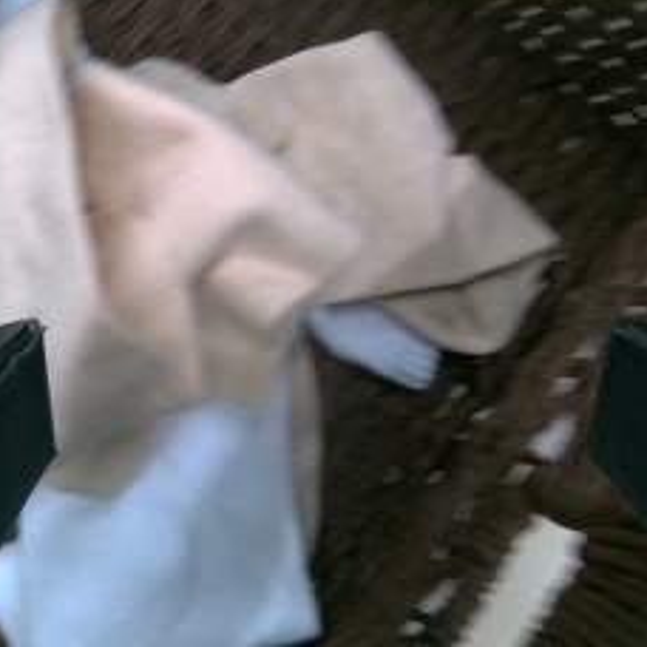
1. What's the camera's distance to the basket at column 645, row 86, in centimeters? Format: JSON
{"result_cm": 20.8}
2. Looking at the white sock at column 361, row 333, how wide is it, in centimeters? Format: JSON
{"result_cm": 1.8}
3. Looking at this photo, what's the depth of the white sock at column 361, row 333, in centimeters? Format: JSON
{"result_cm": 20.1}
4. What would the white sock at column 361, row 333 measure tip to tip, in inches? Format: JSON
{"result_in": 1.8}
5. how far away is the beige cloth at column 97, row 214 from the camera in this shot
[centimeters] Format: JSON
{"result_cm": 14.6}
